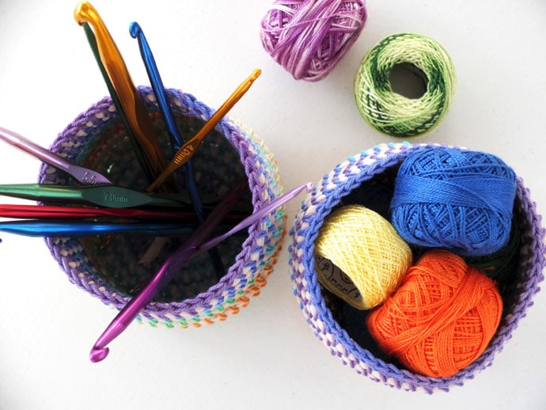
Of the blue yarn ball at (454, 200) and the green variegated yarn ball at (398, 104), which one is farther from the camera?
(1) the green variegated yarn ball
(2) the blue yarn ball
1
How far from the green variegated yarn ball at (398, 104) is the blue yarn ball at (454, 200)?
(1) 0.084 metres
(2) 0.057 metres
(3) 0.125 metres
1
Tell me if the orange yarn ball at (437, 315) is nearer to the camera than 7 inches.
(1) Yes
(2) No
2
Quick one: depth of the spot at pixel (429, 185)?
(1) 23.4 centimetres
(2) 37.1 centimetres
2
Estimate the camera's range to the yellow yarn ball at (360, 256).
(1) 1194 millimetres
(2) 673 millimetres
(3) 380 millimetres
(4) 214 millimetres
3
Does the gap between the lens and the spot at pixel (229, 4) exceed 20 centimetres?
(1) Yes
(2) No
1
